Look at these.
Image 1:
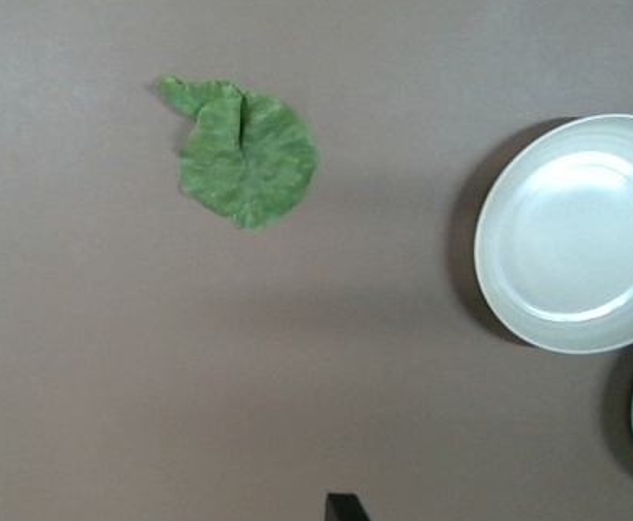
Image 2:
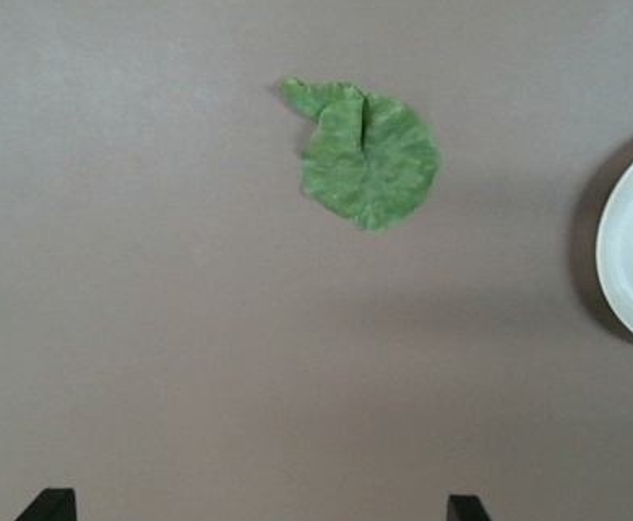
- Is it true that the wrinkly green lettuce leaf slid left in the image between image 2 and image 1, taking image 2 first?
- Yes.
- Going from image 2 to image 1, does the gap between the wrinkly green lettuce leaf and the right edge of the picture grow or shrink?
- Grow.
